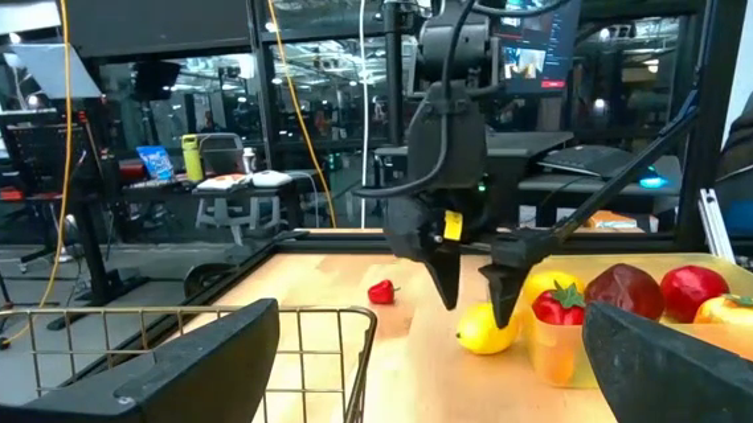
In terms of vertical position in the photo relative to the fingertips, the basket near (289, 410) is further down.
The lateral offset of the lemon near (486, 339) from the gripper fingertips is 8.1cm right.
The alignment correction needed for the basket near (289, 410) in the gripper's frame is 10.8cm left and 21.7cm down.
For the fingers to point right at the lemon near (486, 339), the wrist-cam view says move down.
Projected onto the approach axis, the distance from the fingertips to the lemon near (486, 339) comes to 28.4cm.
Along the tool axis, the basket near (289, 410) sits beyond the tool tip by 21.1cm.
